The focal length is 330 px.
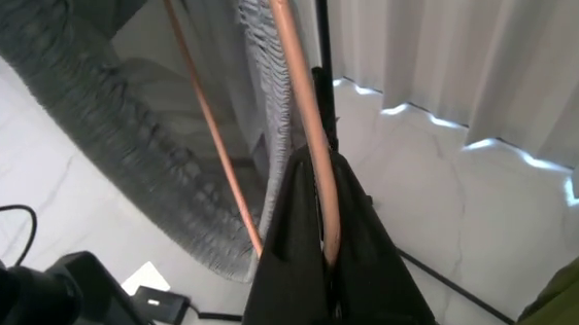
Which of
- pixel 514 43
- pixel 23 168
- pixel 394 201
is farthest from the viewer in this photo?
pixel 23 168

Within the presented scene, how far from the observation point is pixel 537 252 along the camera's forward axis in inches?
43.54

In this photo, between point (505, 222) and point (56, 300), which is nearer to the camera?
point (56, 300)

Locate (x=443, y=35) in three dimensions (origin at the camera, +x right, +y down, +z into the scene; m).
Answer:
(0.587, -0.485, 1.261)

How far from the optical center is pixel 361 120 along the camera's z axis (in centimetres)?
161.8

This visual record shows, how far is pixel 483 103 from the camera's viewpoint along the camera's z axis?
4.149 feet

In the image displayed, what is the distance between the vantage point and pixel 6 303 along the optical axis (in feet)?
1.124

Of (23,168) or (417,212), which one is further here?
(23,168)

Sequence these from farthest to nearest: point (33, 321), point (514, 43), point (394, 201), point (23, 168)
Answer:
point (23, 168) > point (394, 201) > point (514, 43) > point (33, 321)

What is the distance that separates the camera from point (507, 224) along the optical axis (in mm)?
1183

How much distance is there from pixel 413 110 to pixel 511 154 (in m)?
0.453

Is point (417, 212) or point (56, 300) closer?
point (56, 300)

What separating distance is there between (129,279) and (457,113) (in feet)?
5.020

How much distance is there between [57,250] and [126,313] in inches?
51.04

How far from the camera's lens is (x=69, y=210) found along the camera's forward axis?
1.534 meters

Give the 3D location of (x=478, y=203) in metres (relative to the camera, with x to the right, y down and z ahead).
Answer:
(0.719, 0.155, 1.252)

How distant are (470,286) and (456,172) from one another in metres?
0.466

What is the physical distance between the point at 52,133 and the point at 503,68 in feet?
7.520

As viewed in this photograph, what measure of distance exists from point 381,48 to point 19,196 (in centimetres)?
190.6

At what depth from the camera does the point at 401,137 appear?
1.515m

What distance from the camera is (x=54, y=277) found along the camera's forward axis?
41.7 cm

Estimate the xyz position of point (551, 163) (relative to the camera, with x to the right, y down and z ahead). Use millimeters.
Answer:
(1017, 2, 1272)

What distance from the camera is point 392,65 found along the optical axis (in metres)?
1.452
